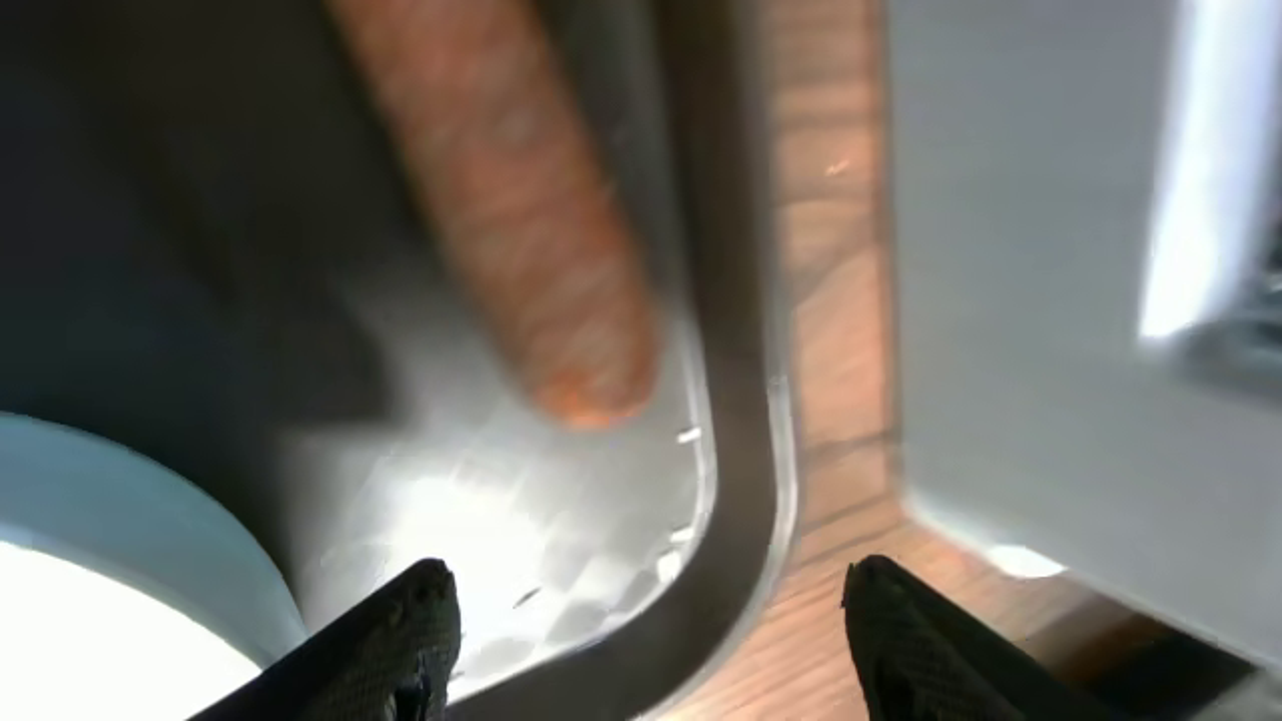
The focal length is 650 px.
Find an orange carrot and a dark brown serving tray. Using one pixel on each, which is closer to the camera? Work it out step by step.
Orange carrot: pixel (525, 221), depth ~ 9.0 cm
Dark brown serving tray: pixel (732, 481), depth ~ 14.5 cm
Compare the depths: 9.0 < 14.5
Answer: orange carrot
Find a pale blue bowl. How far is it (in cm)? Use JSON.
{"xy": [121, 541], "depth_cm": 8.6}
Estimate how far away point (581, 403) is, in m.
0.101
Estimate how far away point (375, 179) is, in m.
0.104
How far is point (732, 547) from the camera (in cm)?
14.7
